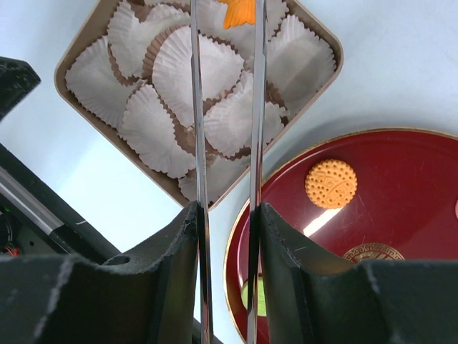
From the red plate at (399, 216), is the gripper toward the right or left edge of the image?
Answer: left
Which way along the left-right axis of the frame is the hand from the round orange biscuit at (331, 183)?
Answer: left
